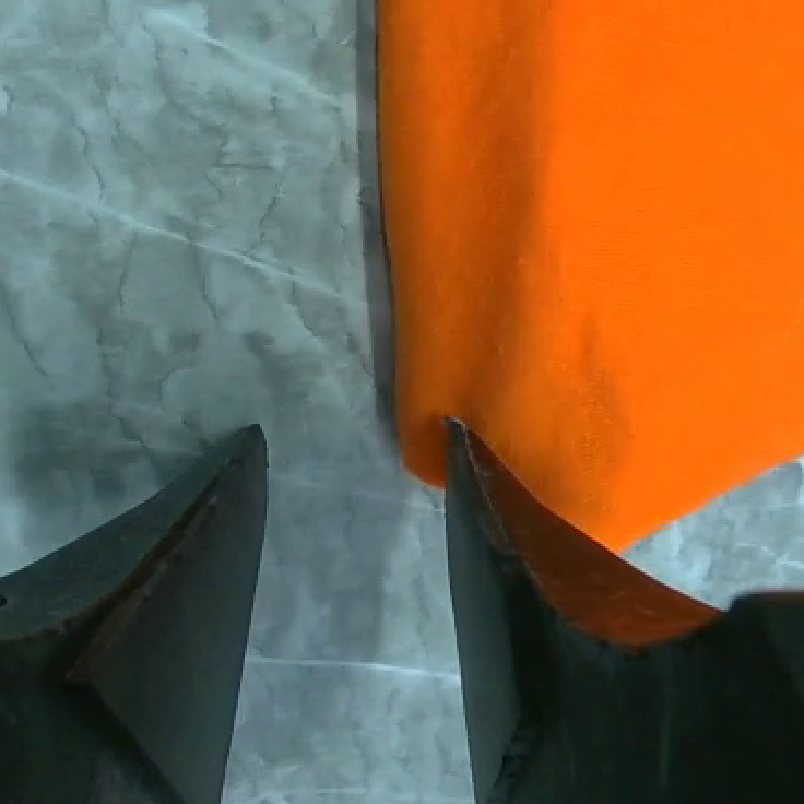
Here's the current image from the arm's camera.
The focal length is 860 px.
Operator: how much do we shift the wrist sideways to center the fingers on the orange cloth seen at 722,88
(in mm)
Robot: Around 65 millimeters to the right.
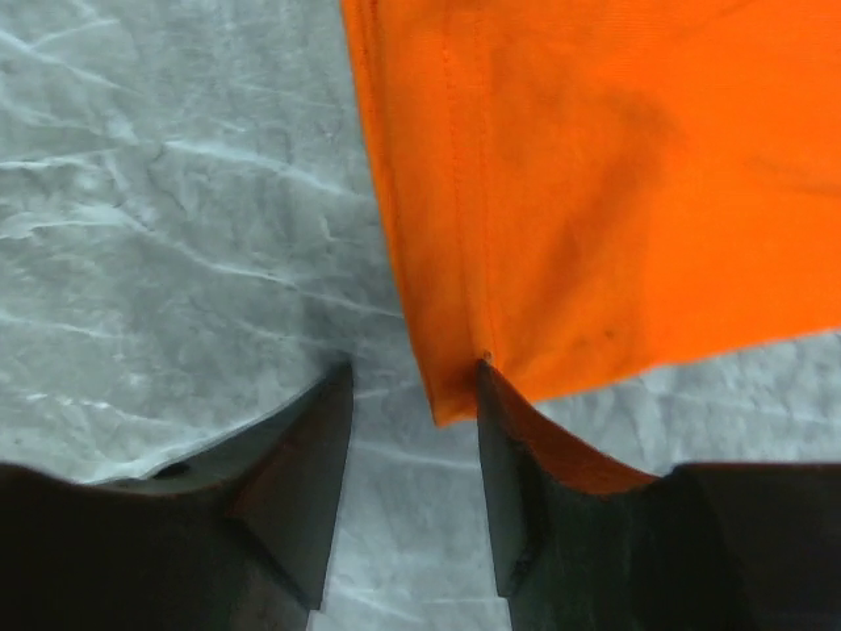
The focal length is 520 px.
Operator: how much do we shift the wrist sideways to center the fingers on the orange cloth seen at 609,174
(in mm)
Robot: Around 49 millimeters to the right.
